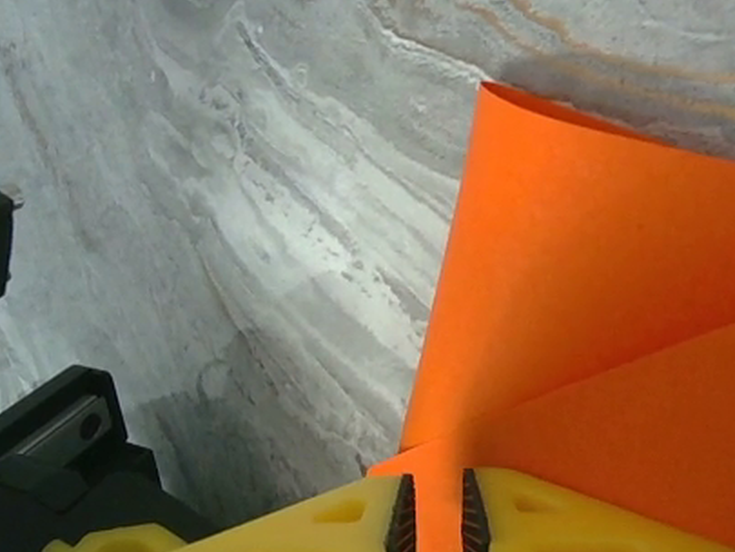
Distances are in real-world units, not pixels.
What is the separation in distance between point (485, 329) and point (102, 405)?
0.383 feet

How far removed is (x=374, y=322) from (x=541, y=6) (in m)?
0.058

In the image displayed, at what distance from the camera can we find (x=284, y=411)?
0.489ft

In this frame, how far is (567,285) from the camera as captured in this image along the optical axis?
0.272 feet

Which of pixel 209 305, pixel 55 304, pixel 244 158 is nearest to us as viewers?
pixel 244 158

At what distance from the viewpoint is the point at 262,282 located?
0.149 meters

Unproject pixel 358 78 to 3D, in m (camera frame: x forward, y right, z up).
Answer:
(0.115, -0.001, 0.032)

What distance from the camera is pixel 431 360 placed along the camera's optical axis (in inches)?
4.16

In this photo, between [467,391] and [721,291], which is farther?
[467,391]

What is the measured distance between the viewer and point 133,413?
0.224 m

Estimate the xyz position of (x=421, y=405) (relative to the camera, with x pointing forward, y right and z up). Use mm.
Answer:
(109, 8, -20)

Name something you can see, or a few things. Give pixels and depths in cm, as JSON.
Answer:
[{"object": "paper", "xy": [685, 309], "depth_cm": 7.3}]

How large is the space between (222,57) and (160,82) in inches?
1.28

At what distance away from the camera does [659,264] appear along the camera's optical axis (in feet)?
0.241

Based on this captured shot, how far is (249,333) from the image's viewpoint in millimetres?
157

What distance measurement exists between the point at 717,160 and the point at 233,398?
0.415 feet

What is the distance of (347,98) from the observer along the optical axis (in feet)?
0.387

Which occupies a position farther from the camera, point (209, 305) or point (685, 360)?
point (209, 305)
